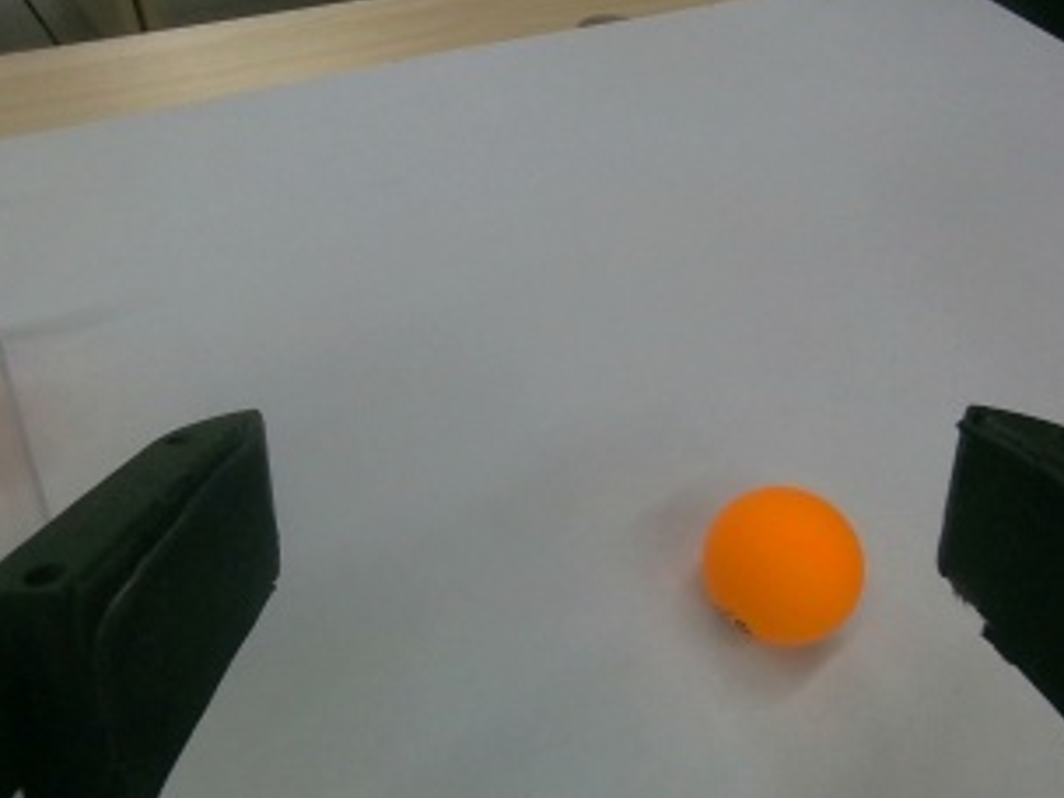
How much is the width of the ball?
Roughly 3.9 centimetres
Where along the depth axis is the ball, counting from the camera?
Roughly 18.1 centimetres
